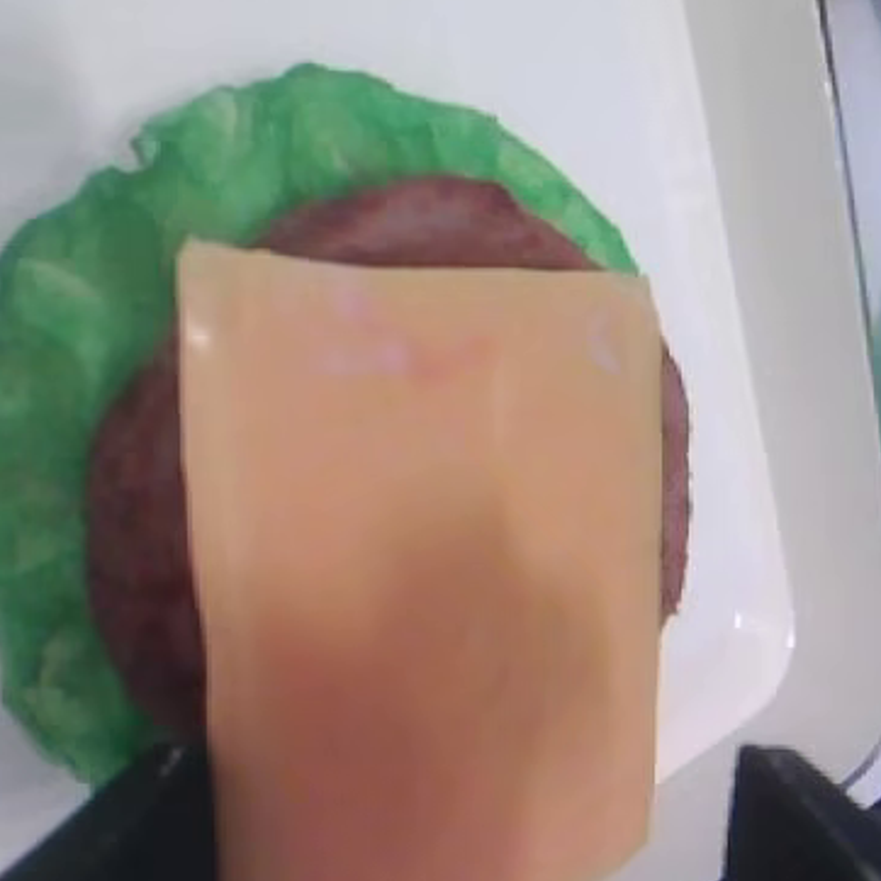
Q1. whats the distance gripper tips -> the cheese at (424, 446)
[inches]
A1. 1.5

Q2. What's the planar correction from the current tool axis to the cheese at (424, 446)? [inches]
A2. left 0.2 and up 1.1

